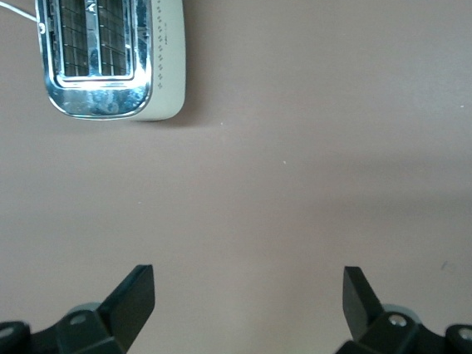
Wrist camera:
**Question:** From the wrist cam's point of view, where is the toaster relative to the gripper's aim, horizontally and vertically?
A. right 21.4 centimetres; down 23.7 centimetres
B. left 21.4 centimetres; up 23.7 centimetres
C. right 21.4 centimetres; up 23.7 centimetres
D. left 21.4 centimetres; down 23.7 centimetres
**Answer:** B

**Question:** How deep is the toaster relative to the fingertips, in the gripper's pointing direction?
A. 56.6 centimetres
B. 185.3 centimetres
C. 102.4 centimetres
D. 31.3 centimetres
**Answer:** D

